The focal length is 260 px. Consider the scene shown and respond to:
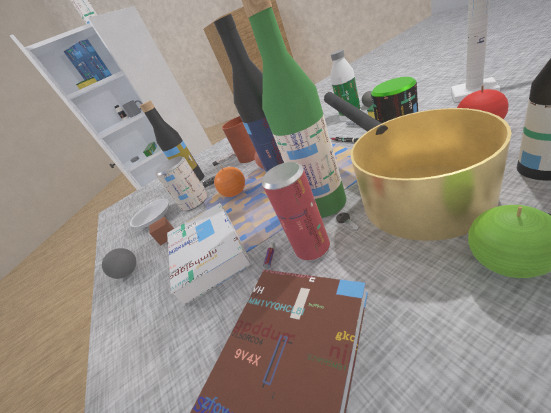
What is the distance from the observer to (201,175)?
0.74 meters

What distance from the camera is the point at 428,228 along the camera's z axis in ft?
1.01

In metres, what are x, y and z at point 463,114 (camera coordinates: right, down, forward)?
(0.249, -0.122, 0.346)

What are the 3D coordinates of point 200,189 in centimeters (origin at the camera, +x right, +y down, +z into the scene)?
(-17.6, -4.0, 61.4)

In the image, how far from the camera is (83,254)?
7.286ft

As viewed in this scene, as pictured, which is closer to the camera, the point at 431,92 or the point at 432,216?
the point at 432,216

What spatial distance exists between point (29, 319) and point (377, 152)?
2411 millimetres

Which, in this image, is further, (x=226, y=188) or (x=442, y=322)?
(x=226, y=188)

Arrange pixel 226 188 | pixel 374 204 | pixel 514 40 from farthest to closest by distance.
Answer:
pixel 514 40 > pixel 226 188 > pixel 374 204

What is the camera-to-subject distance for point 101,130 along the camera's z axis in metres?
1.80

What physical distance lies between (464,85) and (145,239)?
78.2 cm

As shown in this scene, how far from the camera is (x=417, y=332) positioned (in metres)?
0.25

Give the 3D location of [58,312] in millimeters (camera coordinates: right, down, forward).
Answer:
(-1402, 685, 1689)

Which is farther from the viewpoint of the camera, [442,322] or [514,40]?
[514,40]

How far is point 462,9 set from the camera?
45.99 inches

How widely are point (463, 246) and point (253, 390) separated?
10.78 inches

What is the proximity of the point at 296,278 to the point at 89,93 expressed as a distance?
203.7 cm

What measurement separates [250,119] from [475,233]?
35.7 centimetres

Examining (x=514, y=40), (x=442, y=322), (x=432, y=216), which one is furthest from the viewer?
(x=514, y=40)

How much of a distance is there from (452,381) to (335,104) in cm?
43.1

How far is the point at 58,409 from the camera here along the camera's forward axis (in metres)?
1.12

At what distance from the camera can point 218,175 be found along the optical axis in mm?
560

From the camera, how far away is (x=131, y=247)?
587 mm
